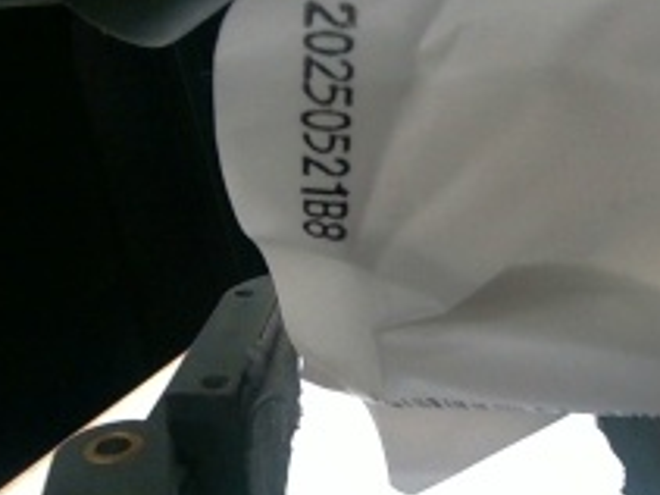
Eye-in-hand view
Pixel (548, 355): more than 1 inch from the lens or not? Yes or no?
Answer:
Yes.
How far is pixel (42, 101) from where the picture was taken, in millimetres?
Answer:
1115 millimetres.
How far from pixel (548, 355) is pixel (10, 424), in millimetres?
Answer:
1074 millimetres.
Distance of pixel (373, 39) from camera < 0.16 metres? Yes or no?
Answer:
Yes.
